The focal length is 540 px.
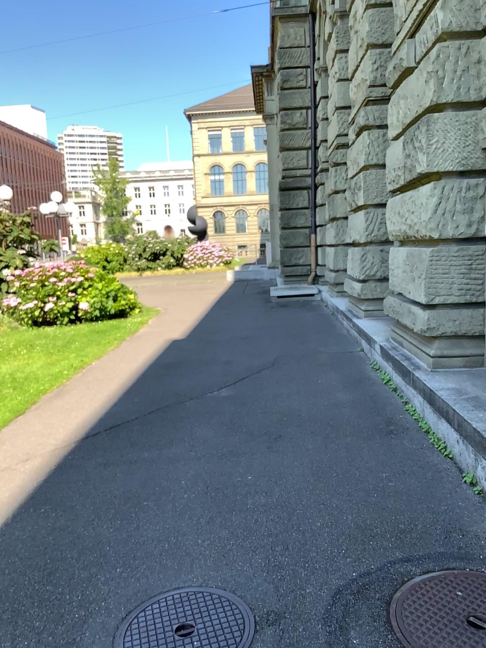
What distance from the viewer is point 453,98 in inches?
165

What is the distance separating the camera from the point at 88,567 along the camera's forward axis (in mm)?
2590

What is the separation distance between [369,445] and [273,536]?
4.38 feet

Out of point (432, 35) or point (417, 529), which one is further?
point (432, 35)

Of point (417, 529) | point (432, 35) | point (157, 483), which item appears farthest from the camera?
point (432, 35)

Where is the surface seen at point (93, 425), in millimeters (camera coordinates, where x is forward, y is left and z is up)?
(4648, 1269, -928)

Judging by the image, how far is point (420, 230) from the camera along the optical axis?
4.60 m

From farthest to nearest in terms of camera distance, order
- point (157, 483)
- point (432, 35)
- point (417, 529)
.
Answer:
point (432, 35) > point (157, 483) > point (417, 529)

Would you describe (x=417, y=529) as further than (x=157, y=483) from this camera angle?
No

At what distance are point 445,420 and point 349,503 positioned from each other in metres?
1.10

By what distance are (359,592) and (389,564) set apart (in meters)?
0.26

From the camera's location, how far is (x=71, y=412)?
494cm

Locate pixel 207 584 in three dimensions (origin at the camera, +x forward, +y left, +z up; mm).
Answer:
(2414, 153, -1191)

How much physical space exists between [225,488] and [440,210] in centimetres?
273

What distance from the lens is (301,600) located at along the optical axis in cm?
225

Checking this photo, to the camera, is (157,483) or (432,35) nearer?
(157,483)

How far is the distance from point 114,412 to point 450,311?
303 cm

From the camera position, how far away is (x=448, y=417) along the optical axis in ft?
12.1

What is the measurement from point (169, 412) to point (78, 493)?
1.54 meters

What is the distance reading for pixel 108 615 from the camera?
2.26 metres

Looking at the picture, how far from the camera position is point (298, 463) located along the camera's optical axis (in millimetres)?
3629

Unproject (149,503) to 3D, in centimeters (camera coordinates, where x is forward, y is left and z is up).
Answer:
(318, 54, -110)

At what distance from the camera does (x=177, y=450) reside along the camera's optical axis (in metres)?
3.97
